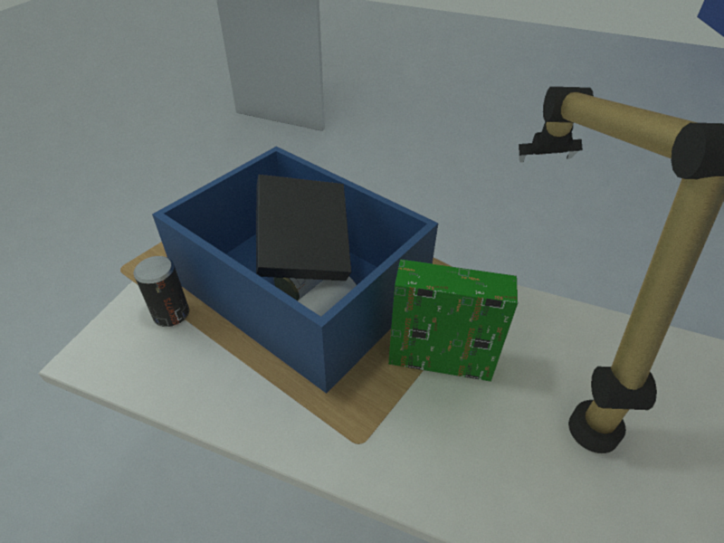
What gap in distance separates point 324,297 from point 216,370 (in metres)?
0.222

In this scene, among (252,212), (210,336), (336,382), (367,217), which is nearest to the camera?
(336,382)

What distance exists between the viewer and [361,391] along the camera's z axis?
815 mm

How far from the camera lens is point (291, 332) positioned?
30.17 inches

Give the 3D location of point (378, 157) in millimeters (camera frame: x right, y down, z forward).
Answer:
(96, -650, 2847)

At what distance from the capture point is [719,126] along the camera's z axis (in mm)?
492

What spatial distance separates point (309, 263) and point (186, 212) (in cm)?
27.2

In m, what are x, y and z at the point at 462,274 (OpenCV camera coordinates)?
(0.149, 0.005, 0.734)

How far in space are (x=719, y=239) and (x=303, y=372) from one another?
7.833 ft

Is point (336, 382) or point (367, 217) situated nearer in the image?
point (336, 382)

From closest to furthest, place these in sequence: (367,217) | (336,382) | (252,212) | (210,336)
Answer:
(336,382) → (210,336) → (367,217) → (252,212)

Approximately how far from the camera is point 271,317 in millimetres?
785

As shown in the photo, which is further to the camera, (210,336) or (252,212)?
(252,212)

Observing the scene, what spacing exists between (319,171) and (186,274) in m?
0.318

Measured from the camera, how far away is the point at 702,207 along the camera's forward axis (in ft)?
1.710

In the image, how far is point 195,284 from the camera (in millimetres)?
923

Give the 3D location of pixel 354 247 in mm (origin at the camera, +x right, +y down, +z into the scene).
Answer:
(-16, -50, 1035)

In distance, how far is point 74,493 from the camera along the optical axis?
4.872 feet

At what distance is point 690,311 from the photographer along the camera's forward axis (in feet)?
6.668

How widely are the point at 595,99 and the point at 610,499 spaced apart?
1.877ft

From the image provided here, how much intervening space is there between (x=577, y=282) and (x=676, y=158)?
1.729 metres

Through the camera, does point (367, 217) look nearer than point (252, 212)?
Yes

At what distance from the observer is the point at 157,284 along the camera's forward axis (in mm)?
828
